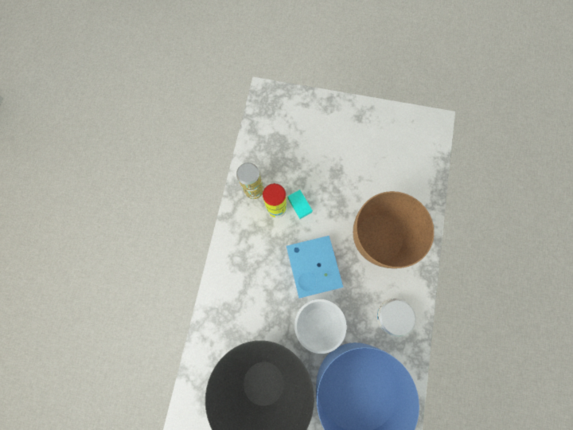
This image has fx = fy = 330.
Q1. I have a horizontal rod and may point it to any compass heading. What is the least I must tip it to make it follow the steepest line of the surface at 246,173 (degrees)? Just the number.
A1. 0

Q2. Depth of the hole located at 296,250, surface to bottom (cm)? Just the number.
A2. 1

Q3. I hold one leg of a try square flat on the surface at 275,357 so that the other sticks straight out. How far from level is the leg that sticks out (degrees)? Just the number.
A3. 38

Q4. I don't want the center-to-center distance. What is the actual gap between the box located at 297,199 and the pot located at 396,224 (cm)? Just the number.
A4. 11

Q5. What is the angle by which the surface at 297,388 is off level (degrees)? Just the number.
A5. 54

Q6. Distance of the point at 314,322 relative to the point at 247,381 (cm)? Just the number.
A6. 21

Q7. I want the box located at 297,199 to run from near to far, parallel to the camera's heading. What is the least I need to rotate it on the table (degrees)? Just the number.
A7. 25

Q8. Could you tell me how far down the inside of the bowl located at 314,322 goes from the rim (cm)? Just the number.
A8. 6

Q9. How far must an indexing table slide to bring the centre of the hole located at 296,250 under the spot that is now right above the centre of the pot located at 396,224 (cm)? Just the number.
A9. 21

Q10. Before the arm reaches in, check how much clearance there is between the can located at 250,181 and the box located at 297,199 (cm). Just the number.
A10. 7

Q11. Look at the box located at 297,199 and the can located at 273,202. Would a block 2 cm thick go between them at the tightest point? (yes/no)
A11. no

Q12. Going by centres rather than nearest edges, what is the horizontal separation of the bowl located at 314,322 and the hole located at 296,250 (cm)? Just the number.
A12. 18

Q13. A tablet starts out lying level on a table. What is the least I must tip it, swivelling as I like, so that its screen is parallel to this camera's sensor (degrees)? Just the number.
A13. 13

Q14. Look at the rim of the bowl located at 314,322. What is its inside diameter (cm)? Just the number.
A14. 11

